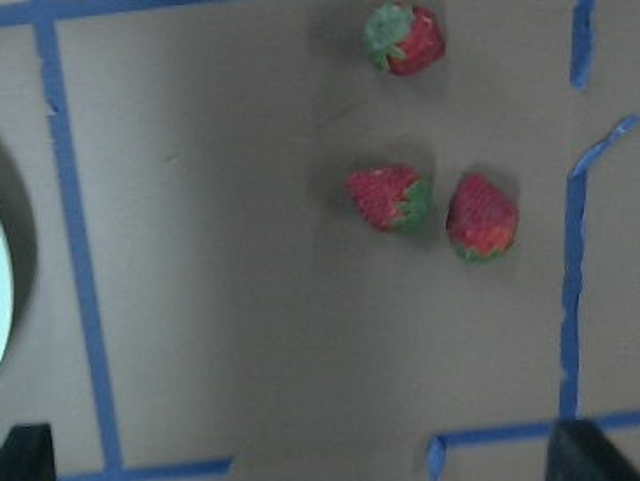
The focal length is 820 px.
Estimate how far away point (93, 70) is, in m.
0.366
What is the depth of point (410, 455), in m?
0.433
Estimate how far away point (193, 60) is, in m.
0.366
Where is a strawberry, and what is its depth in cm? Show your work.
Pixel: (406, 41)
Endpoints: (366, 38), (443, 38)
Apparent span = 443 - 366 = 77 px
True span ≈ 3.2 cm
Distance = focal length · true span / apparent span = 820 · 3.2 / 77 = 34.1 cm
